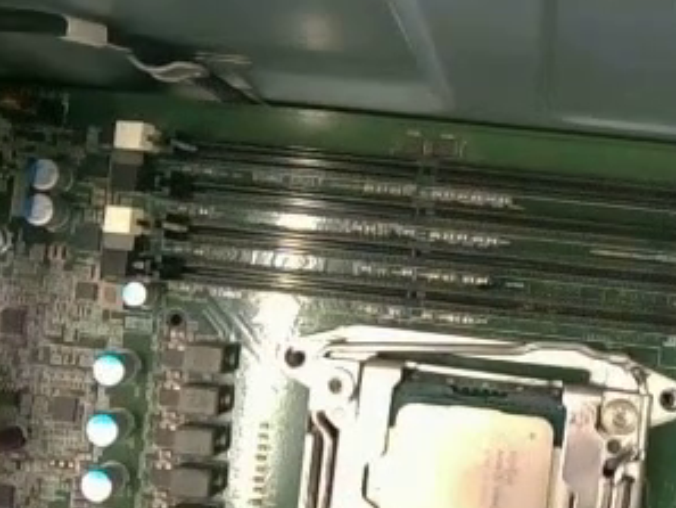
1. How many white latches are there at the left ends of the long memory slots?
There are two white latches.
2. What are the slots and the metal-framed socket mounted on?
A green circuit board
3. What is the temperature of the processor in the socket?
I can't tell the processor's temperature from a photo.
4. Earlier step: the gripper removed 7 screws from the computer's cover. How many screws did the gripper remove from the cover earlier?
7 screws
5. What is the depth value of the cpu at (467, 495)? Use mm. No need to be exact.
216 mm.
